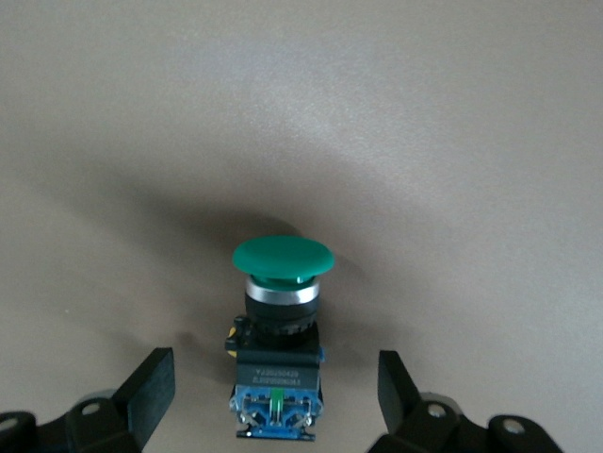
Q: The green push button at (281,326) is how far from the camera? A rough figure will do.
A: Maybe 0.13 metres.
Q: Estimate how far from the lens the spot at (471,404) is. A rough figure will do.
A: Depth: 0.17 metres.
Q: I want the one farther from the camera, the spot at (376,366) or the spot at (335,27).
A: That would be the spot at (376,366).
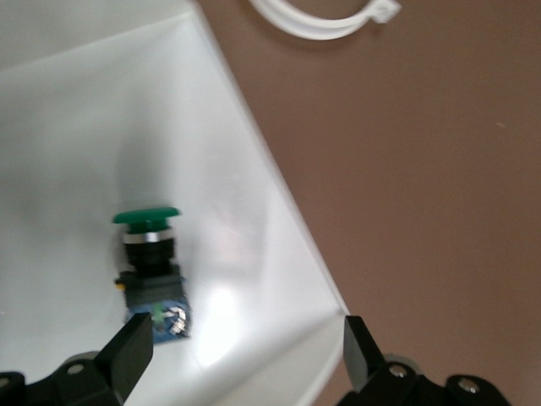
Q: The button at (148,262) is how far from the camera? A rough figure will do.
A: Maybe 0.21 metres.
Q: Estimate how far from the lens the spot at (70,200) is. A rough figure will do.
A: Depth: 0.21 metres.
Q: I want the one farther from the camera, the spot at (320,227) or the spot at (117,278).
A: That would be the spot at (320,227).
